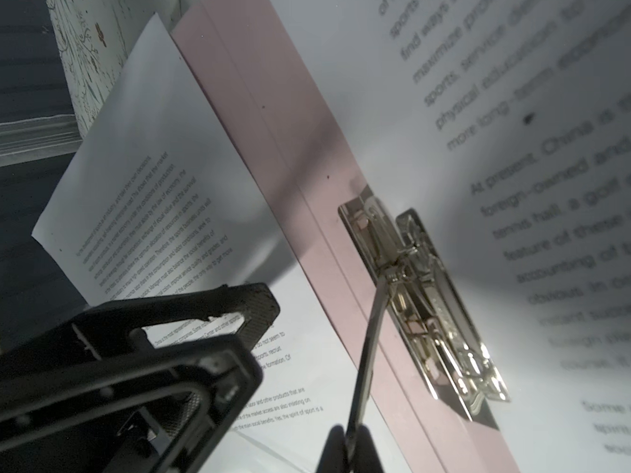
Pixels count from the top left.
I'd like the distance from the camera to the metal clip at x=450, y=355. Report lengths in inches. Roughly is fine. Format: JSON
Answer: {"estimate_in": 4}
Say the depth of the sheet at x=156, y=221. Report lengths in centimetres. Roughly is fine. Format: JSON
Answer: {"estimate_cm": 18}
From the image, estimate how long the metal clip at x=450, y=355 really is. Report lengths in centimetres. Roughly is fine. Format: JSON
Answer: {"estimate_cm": 9}
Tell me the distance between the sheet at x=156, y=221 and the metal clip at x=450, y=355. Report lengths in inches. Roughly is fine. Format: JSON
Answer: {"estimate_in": 6}
